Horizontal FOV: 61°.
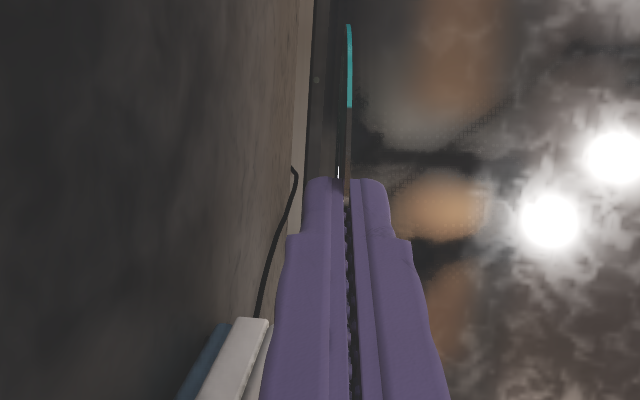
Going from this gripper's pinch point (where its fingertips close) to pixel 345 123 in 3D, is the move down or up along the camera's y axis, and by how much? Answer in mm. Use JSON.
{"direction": "up", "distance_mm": 24}

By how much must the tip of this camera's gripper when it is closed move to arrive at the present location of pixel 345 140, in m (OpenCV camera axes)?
(0.000, -0.018, -0.011)

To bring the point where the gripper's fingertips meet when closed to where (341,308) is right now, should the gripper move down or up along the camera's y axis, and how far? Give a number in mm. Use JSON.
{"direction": "down", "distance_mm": 20}

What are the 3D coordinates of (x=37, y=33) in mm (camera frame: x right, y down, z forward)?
(-82, -49, 158)

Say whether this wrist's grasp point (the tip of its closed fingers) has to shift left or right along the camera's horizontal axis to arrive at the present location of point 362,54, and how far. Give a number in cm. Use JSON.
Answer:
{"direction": "right", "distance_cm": 3.1}

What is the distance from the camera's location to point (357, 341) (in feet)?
0.32

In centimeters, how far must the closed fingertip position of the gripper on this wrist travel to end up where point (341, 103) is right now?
5.4

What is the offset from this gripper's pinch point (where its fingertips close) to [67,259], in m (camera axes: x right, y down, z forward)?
(-0.093, 0.019, 0.016)

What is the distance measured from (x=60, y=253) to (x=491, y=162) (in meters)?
0.40

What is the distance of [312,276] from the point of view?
11.3 centimetres

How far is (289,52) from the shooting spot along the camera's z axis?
673mm

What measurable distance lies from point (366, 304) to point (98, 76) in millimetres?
142

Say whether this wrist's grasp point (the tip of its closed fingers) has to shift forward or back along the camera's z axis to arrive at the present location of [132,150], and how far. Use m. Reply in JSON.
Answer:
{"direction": "forward", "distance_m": 0.062}

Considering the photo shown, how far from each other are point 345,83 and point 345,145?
0.03 metres

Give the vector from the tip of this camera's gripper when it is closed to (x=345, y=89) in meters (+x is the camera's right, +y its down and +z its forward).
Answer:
(0.001, -0.036, 0.004)

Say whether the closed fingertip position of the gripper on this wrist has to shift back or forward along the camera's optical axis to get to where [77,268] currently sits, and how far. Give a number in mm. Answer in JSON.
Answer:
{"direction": "forward", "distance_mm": 23}

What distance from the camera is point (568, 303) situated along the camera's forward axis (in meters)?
0.51

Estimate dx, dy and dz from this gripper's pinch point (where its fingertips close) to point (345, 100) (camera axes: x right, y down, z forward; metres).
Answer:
(0.000, -0.032, 0.000)

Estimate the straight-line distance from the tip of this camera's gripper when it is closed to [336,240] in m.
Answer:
0.04

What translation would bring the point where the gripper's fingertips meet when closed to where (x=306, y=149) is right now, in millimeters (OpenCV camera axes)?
(-20, -48, 339)
